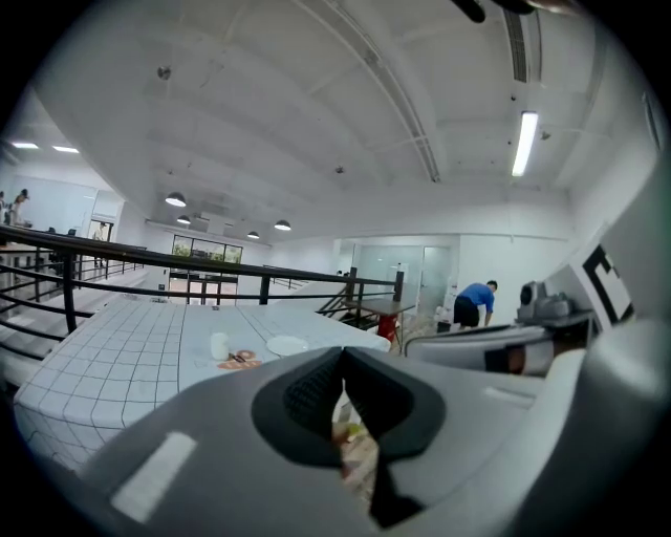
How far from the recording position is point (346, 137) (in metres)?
2.378

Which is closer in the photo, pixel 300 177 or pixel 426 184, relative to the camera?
pixel 426 184

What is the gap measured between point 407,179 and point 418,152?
113.9cm

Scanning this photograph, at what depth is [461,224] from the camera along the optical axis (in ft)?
8.692

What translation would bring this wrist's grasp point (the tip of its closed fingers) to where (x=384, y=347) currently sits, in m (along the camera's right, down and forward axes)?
(0.209, 0.331, 0.588)

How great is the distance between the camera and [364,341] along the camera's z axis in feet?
2.212

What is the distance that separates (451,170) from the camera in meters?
2.622

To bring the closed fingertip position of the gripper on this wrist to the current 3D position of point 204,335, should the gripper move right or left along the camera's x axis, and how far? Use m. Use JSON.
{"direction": "left", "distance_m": 0.492}

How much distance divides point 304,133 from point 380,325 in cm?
359.6

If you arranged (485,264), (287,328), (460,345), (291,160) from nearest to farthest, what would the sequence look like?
(460,345) → (287,328) → (485,264) → (291,160)

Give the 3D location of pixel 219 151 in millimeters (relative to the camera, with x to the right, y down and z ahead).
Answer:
(-2542, -2481, 2437)

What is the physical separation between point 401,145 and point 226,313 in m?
3.417

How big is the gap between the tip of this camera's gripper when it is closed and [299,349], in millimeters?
487

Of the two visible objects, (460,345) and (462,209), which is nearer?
(460,345)

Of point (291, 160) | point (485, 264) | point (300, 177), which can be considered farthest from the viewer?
point (300, 177)

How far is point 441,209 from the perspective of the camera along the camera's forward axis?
2886 millimetres

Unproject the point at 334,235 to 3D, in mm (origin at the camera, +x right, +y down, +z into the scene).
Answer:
(-114, -907, 4370)

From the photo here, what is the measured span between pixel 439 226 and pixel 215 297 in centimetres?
369.5

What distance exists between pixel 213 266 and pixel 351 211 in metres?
3.796

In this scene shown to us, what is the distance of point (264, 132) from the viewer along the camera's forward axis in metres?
2.201

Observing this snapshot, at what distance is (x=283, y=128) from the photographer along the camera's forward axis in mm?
2167

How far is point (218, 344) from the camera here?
34.4 centimetres

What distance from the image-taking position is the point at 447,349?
83 millimetres

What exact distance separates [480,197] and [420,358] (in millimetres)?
3938

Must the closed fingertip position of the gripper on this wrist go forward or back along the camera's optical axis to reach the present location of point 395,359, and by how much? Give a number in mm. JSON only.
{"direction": "back", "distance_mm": 29}

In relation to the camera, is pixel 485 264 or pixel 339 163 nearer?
pixel 485 264

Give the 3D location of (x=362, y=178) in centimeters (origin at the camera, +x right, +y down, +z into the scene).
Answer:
(56.8, -218.8, 356.8)
